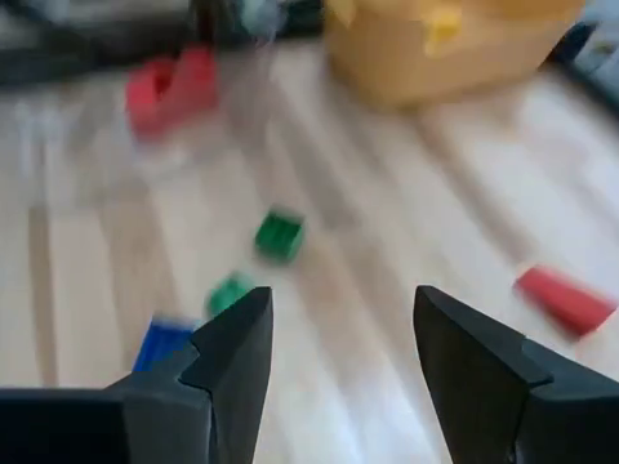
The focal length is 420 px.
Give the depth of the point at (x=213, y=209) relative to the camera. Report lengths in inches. about 15 in
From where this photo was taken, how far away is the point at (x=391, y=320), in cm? about 32 cm
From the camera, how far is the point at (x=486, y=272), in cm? about 35 cm
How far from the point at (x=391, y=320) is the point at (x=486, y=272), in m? about 0.10 m
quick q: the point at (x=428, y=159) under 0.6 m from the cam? yes
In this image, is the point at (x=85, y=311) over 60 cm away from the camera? no
